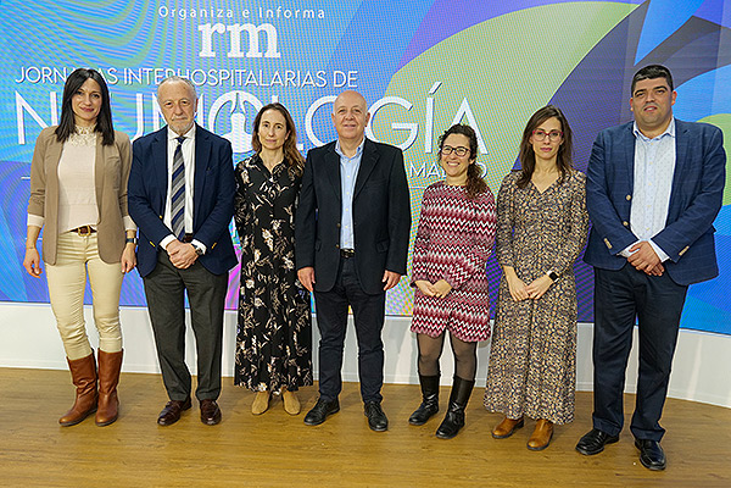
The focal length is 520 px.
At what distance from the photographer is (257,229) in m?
2.96

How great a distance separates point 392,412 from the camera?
10.6 ft

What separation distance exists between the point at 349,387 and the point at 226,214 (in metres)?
1.55

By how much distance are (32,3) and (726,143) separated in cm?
496

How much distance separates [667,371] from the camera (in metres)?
2.63

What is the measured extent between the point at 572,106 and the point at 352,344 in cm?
229

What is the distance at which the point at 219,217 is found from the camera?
113 inches

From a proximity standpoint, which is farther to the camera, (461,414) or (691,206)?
(461,414)

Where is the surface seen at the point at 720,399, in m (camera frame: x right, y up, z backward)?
(2.42, -1.06, -3.53)

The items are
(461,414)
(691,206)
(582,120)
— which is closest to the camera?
(691,206)

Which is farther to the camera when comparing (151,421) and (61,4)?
(61,4)

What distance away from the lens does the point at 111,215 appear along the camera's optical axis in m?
2.87

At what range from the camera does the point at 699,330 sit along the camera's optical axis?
363 cm

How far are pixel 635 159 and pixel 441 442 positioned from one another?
1.80 metres

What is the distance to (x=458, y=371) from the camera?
9.75 ft

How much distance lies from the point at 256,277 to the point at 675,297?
7.26 ft

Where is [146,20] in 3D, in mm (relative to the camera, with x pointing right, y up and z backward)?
(-1563, 1598, -3703)

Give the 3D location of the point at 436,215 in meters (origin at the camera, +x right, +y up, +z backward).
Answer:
(0.39, 0.16, -2.83)

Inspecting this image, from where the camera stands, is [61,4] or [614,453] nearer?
[614,453]

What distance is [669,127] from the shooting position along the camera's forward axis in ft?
8.41

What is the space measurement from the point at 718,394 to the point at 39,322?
487 cm

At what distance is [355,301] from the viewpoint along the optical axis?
2.93m

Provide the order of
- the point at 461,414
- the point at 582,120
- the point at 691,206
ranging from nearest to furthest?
1. the point at 691,206
2. the point at 461,414
3. the point at 582,120
